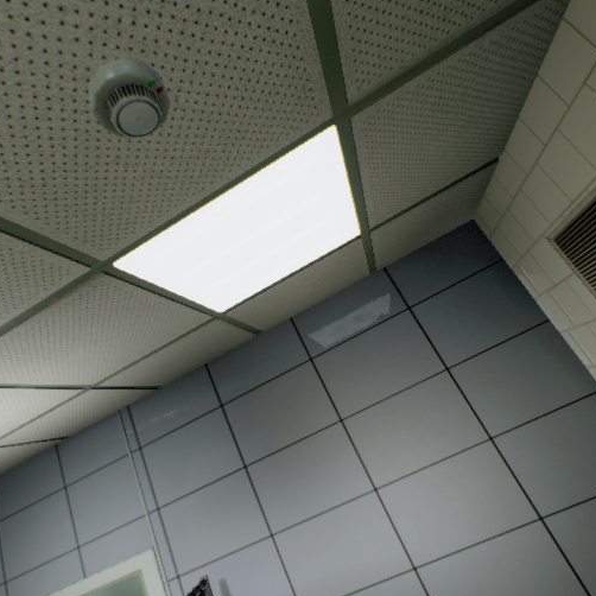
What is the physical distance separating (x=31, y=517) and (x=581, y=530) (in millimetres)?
4111

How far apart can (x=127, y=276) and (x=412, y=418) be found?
6.85ft

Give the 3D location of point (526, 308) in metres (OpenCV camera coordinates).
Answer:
(1.51, 0.06, 2.67)

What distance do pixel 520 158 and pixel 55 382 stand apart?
9.06 ft

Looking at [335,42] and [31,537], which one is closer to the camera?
[335,42]

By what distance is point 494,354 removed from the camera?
2.65m

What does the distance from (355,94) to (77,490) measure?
3.65 meters

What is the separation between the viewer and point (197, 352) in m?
2.75

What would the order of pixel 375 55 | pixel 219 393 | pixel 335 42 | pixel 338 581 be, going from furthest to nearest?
pixel 219 393 → pixel 338 581 → pixel 375 55 → pixel 335 42

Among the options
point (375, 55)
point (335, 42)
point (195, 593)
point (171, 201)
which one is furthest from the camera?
point (195, 593)

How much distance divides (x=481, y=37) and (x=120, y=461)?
3.55 metres

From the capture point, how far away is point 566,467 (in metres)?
2.42

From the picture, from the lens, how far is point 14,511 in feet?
10.6

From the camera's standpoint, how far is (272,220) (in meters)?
1.62

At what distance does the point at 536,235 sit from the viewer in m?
2.22

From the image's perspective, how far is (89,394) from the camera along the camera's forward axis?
2523mm

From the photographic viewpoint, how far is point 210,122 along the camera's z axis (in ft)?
3.38

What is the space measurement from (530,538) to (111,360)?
2.70 metres

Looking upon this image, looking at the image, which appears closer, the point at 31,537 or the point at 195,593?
the point at 195,593

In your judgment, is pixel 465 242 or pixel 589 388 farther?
pixel 465 242

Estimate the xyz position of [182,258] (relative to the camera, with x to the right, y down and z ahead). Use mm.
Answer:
(-491, -168, 1558)

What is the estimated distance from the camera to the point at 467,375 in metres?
2.66

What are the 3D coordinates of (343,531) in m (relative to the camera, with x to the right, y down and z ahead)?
(0.30, 1.57, 2.61)
